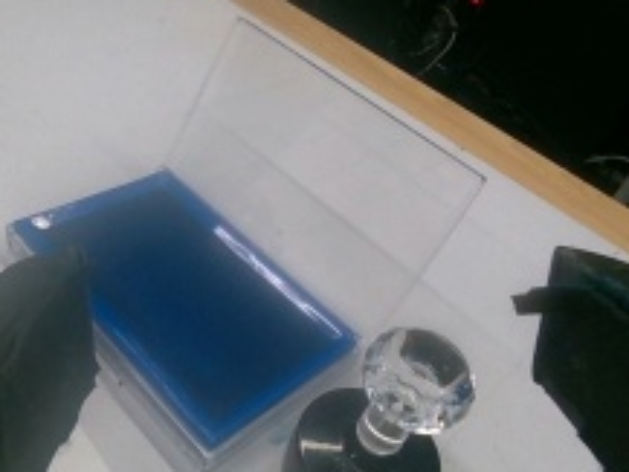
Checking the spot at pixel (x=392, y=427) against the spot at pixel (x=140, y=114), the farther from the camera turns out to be the spot at pixel (x=140, y=114).
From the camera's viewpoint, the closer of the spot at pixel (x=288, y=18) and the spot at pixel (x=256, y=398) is the spot at pixel (x=256, y=398).
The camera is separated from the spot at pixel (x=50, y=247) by 0.26 m.
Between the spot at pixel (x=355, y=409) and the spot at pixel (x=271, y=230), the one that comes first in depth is the spot at pixel (x=355, y=409).
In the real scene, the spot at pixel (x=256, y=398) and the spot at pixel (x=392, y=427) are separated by 0.06 m, point to point.
